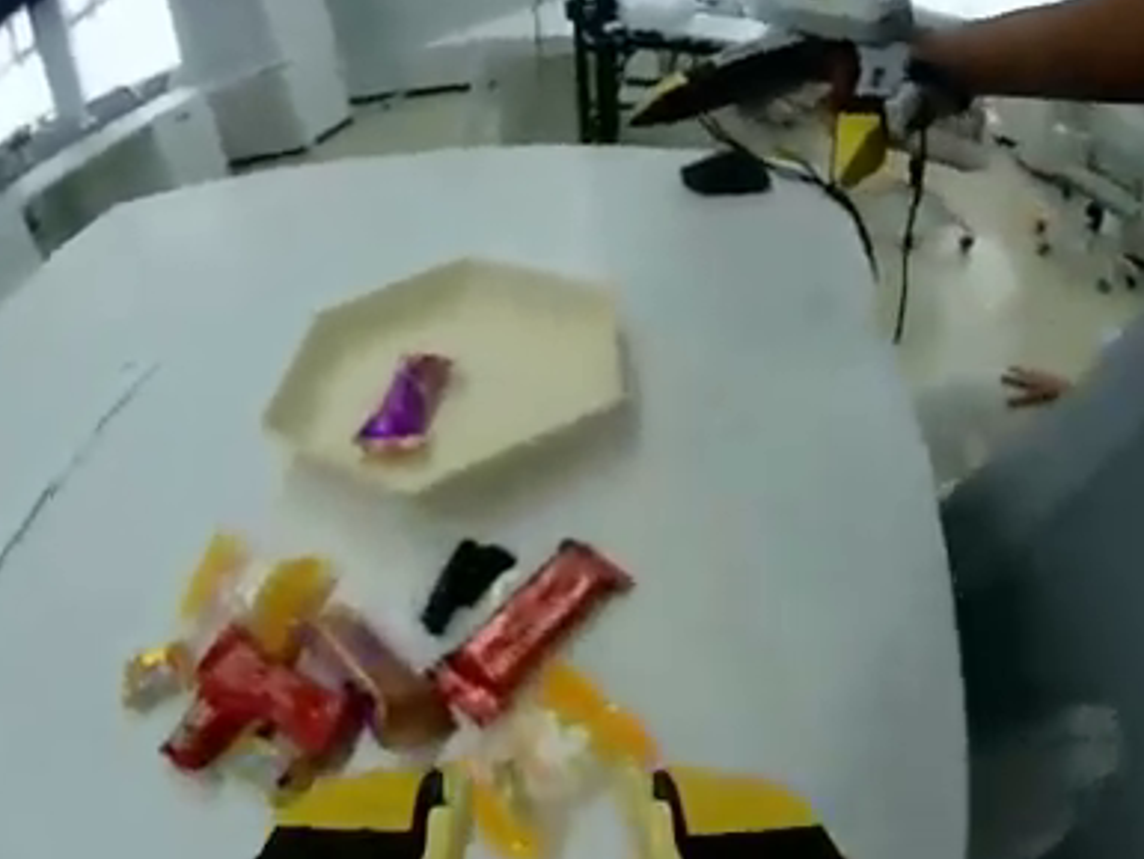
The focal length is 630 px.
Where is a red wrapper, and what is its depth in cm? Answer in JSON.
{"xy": [563, 592], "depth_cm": 25.9}
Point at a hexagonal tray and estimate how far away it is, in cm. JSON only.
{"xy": [530, 337], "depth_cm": 39.9}
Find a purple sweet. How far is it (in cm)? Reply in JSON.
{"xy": [396, 429], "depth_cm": 32.8}
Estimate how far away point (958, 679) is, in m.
0.22
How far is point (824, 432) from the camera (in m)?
0.33
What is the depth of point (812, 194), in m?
0.56
